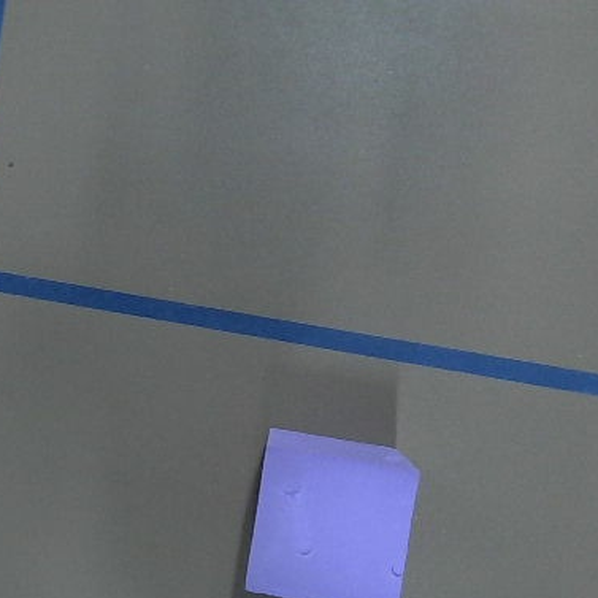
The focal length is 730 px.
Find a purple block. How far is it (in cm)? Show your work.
Pixel: (335, 511)
Edge pixels: (257, 510), (407, 535)
Size in the image = √((407 - 257)² + (535 - 510)²) = 152 px
True size ≈ 6.0 cm
Depth = focal length · true size / size in the image = 730 · 6.0 / 152 = 28.8 cm
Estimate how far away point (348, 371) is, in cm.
34.7
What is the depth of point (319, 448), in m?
0.310
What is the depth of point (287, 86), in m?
0.342
